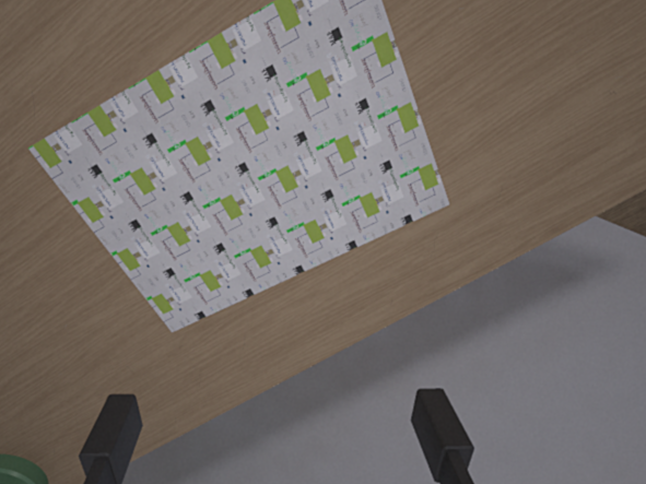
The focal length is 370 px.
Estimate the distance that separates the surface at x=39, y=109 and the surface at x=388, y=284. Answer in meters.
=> Somewhere around 0.340 meters.
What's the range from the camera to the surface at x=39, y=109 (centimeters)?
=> The surface at x=39, y=109 sits about 26.9 centimeters away.
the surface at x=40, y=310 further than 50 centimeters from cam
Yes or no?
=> No.
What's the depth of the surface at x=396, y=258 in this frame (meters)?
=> Maybe 0.368 meters.
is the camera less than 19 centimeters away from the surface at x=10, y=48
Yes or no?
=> No.
